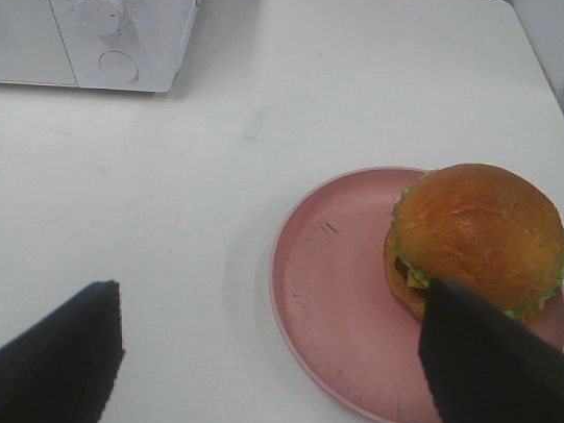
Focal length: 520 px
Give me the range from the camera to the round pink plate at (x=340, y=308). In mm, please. 392 mm.
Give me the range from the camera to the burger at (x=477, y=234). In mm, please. 317 mm.
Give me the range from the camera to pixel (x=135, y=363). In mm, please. 367 mm.
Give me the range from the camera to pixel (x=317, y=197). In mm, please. 429 mm.
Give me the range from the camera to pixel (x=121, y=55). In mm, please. 479 mm.
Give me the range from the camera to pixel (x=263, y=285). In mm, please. 404 mm.
